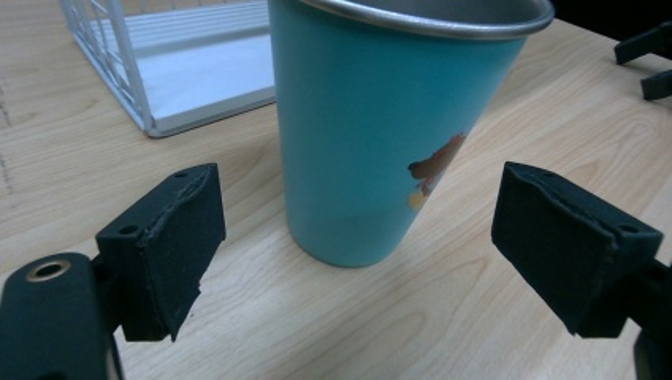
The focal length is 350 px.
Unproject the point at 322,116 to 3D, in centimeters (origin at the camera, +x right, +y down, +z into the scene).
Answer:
(-0.4, -2.2, 10.4)

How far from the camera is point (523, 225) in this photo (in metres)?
0.088

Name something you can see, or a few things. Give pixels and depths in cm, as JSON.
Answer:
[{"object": "teal cup", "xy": [387, 125], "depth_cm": 9.9}]

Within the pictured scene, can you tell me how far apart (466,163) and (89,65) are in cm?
28.1

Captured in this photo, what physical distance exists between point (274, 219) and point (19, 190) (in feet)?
0.404

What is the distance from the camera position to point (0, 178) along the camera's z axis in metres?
0.169

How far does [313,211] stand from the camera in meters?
0.139

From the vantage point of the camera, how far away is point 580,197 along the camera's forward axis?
0.076 m

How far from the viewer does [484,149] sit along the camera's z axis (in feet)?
0.794

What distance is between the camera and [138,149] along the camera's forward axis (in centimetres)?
19.7

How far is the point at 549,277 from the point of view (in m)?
0.081

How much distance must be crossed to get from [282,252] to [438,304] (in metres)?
0.074

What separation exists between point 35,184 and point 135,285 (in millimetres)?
152

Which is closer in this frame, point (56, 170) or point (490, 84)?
point (490, 84)

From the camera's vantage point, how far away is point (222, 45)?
273 millimetres

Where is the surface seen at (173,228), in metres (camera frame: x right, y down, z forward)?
(-0.035, 0.008, 0.073)

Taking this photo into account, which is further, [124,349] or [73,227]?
[73,227]

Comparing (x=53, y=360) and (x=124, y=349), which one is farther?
(x=124, y=349)
